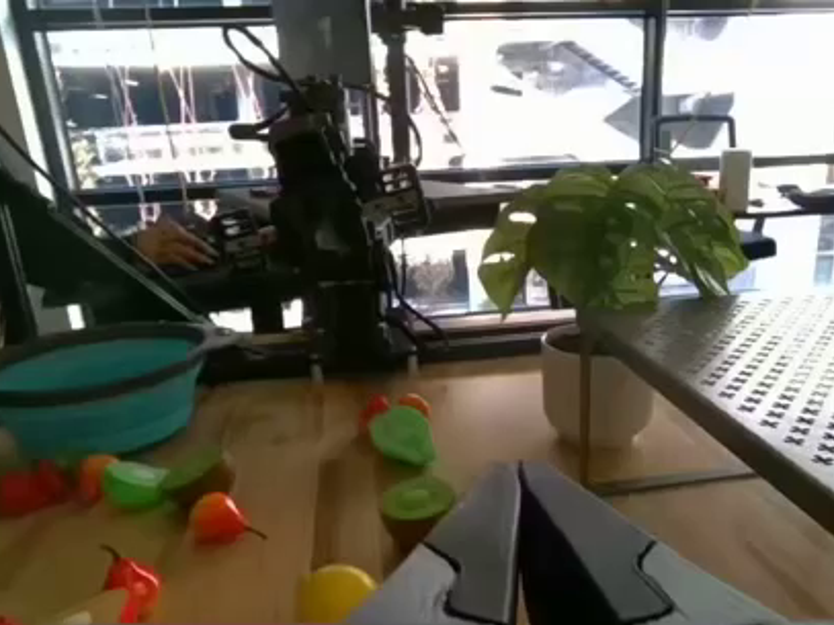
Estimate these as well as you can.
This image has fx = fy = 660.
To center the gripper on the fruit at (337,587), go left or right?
Left
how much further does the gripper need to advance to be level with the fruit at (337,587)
7.0 inches
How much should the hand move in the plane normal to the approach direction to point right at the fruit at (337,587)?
2.9 inches to the left; 6.4 inches down
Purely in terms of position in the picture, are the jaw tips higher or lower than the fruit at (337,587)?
Higher
